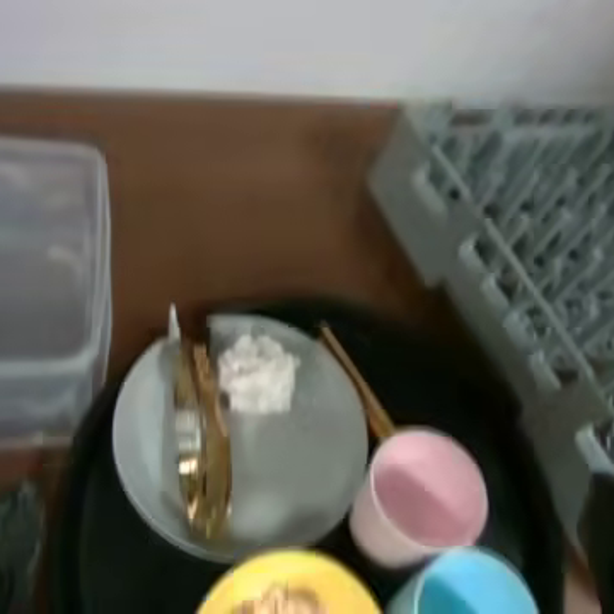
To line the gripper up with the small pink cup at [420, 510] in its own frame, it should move 7.5 cm right and 23.2 cm down.
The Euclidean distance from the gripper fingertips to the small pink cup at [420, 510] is 32.9 cm.
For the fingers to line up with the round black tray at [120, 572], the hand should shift 12.3 cm left.
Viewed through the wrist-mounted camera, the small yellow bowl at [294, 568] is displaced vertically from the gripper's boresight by 22.4 cm down.
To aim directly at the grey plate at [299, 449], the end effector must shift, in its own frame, down.
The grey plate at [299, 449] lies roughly 34.0 cm from the fingertips.
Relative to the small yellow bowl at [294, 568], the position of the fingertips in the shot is higher.
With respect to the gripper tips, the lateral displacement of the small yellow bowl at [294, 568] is 1.3 cm left.
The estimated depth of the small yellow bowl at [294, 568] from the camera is 34.3 cm.
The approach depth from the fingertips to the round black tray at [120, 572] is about 16.7 cm.
